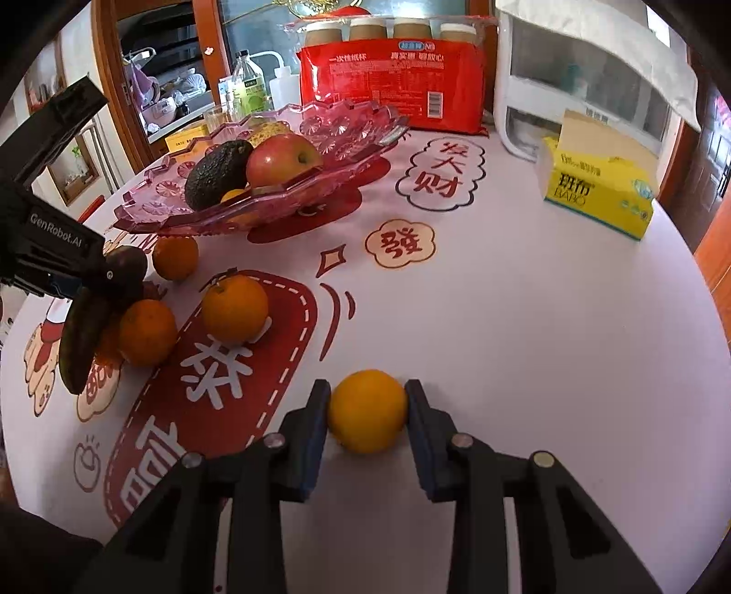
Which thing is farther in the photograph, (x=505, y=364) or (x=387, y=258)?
(x=387, y=258)

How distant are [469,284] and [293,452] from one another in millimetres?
141

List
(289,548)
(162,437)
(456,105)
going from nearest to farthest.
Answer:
(289,548)
(162,437)
(456,105)

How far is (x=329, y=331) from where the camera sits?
0.155 metres

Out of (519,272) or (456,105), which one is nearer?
(519,272)

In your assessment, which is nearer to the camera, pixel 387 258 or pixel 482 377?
pixel 482 377

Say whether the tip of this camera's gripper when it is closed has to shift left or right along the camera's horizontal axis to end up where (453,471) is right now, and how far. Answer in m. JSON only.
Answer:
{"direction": "right", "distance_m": 0.024}

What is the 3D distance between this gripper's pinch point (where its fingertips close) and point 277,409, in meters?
0.047

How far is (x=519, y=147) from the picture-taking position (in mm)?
283

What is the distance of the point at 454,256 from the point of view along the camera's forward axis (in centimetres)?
18.4

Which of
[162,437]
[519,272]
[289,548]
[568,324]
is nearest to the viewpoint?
[289,548]

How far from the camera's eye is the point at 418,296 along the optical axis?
165 mm

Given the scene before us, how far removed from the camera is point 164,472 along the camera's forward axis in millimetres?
105

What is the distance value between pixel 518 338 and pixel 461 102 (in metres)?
0.363

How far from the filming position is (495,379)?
13.0 cm

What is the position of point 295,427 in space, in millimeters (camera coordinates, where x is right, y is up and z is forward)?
(-24, -38, 87)

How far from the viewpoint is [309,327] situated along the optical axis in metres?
0.157

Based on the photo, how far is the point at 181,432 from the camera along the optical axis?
0.397 ft

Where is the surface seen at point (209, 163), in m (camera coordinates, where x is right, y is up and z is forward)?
(-0.135, 0.130, 0.187)

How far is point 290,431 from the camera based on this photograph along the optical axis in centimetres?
8.5

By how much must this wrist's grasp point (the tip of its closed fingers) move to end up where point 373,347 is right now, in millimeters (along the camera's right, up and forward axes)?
(3, 19, 18)

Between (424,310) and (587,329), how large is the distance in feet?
0.369

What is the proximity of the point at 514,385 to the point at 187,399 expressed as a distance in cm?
18.1

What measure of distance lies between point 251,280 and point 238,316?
0.023 meters

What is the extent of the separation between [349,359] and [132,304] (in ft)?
0.491

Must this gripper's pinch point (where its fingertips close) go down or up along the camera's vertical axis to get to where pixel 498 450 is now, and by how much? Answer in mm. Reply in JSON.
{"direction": "down", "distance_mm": 26}

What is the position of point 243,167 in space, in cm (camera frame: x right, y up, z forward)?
(-10.6, 12.6, 19.9)
